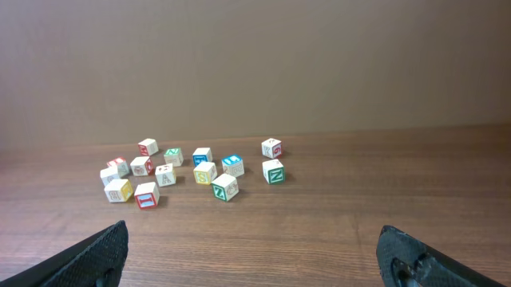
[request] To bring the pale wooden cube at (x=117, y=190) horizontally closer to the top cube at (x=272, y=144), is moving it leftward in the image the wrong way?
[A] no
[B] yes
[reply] [B]
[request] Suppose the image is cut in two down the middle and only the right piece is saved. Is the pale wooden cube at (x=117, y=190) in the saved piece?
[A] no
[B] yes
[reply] [A]
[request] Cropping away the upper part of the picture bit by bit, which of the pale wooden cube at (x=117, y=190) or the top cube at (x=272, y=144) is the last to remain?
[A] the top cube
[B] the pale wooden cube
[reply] [B]
